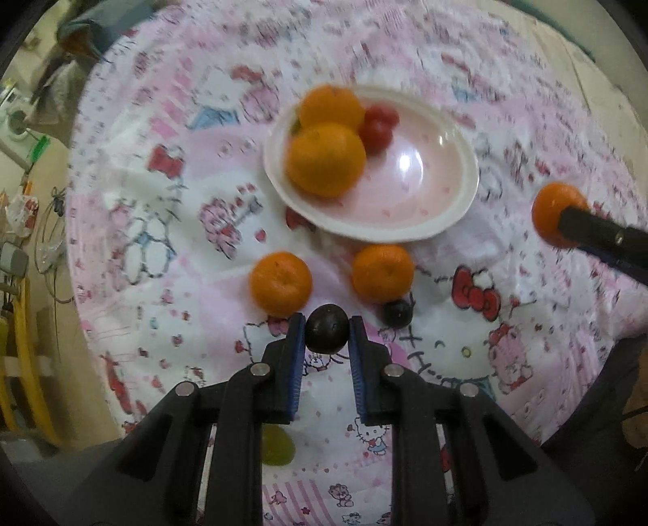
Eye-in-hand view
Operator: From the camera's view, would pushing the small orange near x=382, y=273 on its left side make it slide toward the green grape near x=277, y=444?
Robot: no
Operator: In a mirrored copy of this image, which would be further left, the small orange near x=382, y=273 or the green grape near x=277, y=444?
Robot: the small orange
